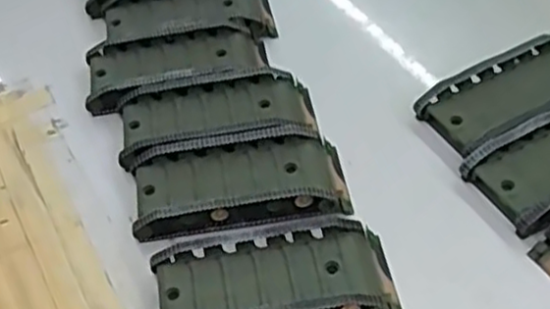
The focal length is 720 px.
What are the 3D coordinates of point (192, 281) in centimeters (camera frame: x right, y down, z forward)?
(-3.4, 5.2, 29.5)

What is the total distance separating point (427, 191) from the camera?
13.39 inches

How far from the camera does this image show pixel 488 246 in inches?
12.55

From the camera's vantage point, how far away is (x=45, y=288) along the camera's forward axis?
0.300m

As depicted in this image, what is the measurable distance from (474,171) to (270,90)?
0.354 ft

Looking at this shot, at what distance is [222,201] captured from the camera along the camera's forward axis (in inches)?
12.35

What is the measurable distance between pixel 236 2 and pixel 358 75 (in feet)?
0.277

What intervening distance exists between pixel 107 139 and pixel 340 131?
0.120 meters

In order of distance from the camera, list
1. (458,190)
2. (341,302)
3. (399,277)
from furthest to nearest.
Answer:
(458,190) → (399,277) → (341,302)

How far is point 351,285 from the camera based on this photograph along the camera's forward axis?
28.8 cm

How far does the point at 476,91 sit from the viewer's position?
36.6 centimetres

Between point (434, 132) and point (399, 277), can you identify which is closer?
point (399, 277)

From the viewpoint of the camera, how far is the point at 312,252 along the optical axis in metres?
0.300

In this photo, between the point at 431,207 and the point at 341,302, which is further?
the point at 431,207

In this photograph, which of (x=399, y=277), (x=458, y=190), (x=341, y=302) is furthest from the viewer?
(x=458, y=190)

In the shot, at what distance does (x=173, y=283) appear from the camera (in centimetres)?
29.6

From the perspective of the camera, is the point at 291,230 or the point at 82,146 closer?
the point at 291,230

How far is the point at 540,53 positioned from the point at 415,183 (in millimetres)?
103

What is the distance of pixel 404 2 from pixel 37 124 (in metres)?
0.231

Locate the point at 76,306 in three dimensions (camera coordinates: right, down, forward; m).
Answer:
(-0.084, 0.064, 0.297)

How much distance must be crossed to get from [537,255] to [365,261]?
0.242ft

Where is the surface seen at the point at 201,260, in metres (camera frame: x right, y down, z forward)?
(-0.031, 0.045, 0.301)

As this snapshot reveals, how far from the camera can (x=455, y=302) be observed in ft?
0.981
